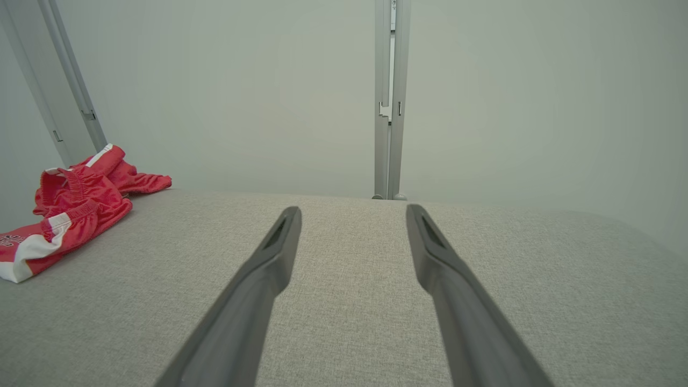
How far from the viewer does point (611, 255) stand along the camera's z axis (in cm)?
32.2

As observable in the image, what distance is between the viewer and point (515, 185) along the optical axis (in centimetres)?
69.6

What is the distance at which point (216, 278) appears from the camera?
30.0 centimetres

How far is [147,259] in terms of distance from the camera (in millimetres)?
335

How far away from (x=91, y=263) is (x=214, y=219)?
0.16 metres

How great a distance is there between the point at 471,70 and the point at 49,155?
122.6 cm

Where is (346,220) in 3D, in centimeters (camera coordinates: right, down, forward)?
(0.5, 4.2, 40.9)

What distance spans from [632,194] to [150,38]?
53.69 inches

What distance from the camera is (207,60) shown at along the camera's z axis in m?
0.72

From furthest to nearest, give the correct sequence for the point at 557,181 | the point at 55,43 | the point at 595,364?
the point at 55,43 → the point at 557,181 → the point at 595,364

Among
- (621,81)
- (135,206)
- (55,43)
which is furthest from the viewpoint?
(55,43)

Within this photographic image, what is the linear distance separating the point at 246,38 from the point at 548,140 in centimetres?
80.3

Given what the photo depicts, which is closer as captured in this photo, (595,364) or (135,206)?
(595,364)

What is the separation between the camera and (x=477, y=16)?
0.57m

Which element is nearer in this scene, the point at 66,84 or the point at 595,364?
the point at 595,364

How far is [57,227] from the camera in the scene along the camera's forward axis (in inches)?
13.69

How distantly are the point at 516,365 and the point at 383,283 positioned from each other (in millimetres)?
241

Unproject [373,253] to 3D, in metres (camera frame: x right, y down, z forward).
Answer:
(0.038, 0.076, 0.330)

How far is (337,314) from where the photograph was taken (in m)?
0.25

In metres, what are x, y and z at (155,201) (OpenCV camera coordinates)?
(-0.365, 0.018, 0.505)

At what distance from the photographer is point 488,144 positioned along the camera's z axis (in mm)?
669

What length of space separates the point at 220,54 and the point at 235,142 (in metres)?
0.25

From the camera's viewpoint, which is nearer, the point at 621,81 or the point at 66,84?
the point at 621,81
